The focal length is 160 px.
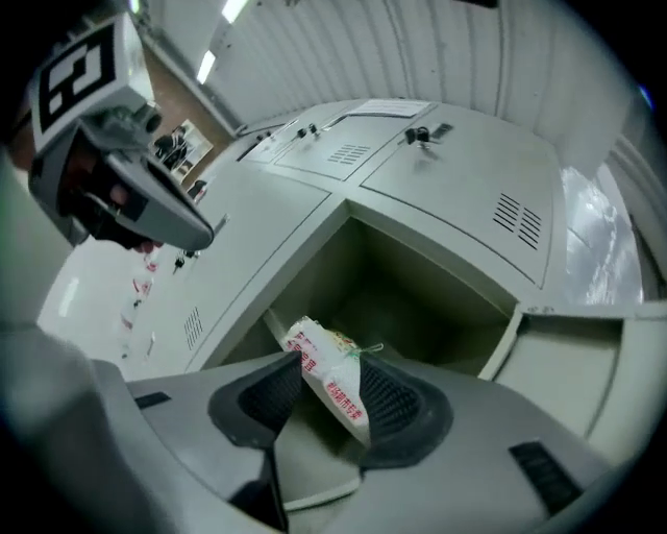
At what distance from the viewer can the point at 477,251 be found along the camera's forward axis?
0.128 meters

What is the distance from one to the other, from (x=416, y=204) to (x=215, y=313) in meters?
0.338

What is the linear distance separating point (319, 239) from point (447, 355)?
1.276ft

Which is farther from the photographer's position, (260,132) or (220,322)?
(260,132)

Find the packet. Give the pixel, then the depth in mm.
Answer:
[324, 378], 148 mm

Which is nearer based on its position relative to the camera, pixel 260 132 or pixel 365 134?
pixel 365 134

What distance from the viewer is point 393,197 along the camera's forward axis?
186 mm

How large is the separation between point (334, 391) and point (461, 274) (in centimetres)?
18.1

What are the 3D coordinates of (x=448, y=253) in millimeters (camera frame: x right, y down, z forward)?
(120, -16, 143)

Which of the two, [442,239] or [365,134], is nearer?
[442,239]

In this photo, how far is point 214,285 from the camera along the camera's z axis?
9.77 inches

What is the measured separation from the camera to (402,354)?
43.5cm

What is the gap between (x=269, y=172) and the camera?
33.4cm

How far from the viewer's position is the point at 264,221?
0.257 m

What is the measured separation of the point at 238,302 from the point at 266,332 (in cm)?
8.4

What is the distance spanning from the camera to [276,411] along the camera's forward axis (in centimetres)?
7.8

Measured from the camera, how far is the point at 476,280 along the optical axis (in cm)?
12.9

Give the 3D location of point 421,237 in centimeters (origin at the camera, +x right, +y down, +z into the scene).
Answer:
(9.7, -3.6, 15.9)
